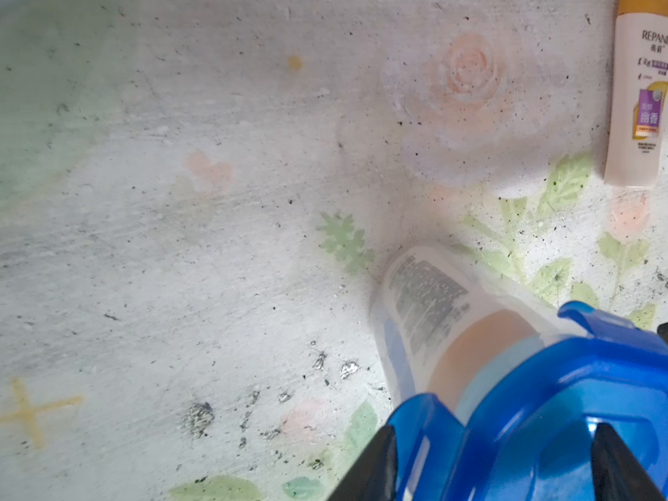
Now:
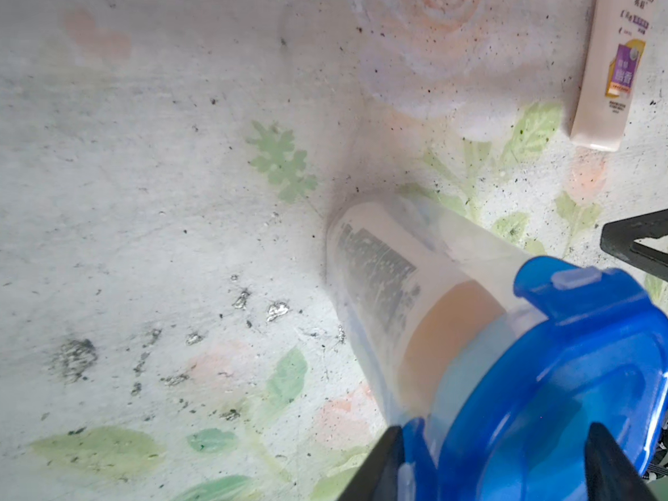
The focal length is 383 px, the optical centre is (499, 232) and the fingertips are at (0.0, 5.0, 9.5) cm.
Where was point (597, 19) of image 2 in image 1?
[616, 69]
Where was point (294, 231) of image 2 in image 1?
[359, 298]
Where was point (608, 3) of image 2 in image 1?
[624, 55]
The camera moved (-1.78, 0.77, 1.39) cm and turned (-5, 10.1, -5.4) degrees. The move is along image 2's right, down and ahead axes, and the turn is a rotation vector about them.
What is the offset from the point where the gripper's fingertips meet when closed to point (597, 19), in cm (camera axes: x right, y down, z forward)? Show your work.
Match in image 1: (616, 69)
Lens distortion: small
With the camera's turn undone = (616, 69) rotated by (5, -10.1, 5.4) degrees = (565, 44)
Shift in x = 565 - 597 = -32 px
Pixels from centre = 565 - 499 = 66 px
Depth = (focal length * move right - pixels from centre * move ahead) / shift = (383 * (-1.78) - 66 * 1.39) / (-32) = (-681.74 - 91.74) / (-32) = -773.48 / (-32) = 24.2 cm
Right of the camera ~ 6.2 cm
Down from the camera ~ -12.7 cm
Offset = (right, down, depth) - fingertips = (6.2, -12.7, 24.2) - (0.0, 5.0, 9.5) = (6.2, -17.7, 14.7) cm
Between the fingers? no
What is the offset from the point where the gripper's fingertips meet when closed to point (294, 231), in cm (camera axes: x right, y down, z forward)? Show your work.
Match in image 1: (359, 298)
Lens distortion: small
With the camera's turn undone = (359, 298) rotated by (5, -10.1, 5.4) degrees = (274, 250)
Shift in x = 274 - 294 = -20 px
Pixels from centre = 274 - 499 = -225 px
Depth = (focal length * move right - pixels from centre * move ahead) / shift = (383 * (-1.78) - (-225) * 1.39) / (-20) = (-681.74 - (-312.75)) / (-20) = -368.99 / (-20) = 18.4 cm
Right of the camera = (x - centre x) * depth / focal length = (294 - 499) * 18.4 / 383 = -9.8 cm
Down from the camera = (y - centre y) * depth / focal length = (231 - 232) * 18.4 / 383 = 0.0 cm
Offset = (right, down, depth) - fingertips = (-9.8, 0.0, 18.4) - (0.0, 5.0, 9.5) = (-9.8, -5.0, 8.9) cm
Between the fingers? no
